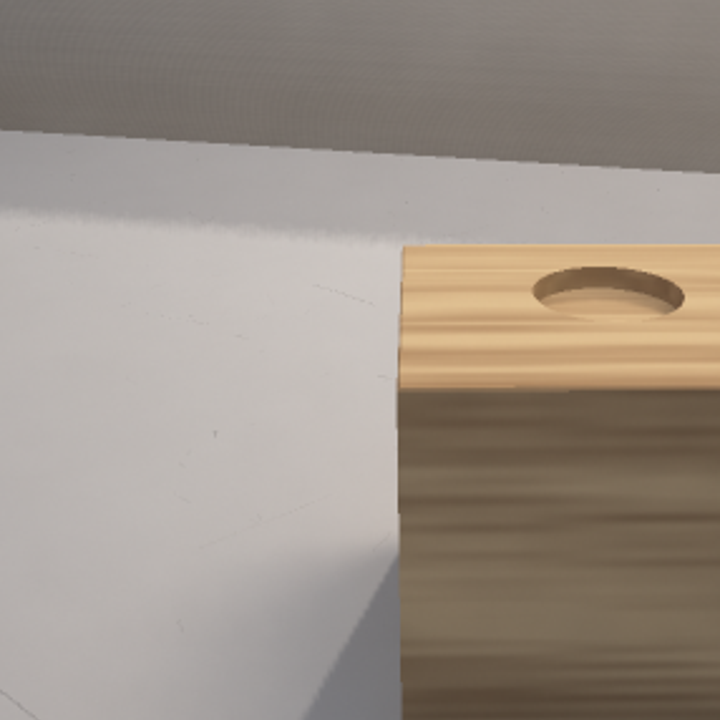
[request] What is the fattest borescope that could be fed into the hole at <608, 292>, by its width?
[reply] About 1.2 inches.
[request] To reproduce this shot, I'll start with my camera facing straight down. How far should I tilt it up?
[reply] About 66°.
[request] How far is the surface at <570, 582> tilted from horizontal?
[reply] About 90°.
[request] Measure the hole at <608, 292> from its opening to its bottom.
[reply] About 0.2 inches.
